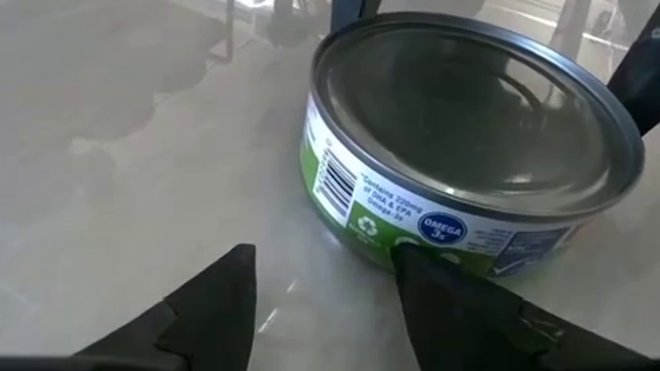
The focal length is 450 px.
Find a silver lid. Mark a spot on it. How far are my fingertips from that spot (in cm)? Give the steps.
Where the fingertips would meet: pixel (330, 263), depth ≈ 11.0 cm
Silver lid: pixel (489, 125), depth ≈ 10.4 cm
Forward = object depth - fingertip depth = 10.4 - 11.0 = -0.6 cm
Right of the fingertips ≈ 3.7 cm
Down from the fingertips ≈ -3.3 cm
Total distance = √(forward² + right² + down²) = √((-0.6)² + 3.7² + (-3.3)²) = 5.0 cm
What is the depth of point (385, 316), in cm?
11.3
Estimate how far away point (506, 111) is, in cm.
10.8
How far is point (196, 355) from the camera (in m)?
0.060
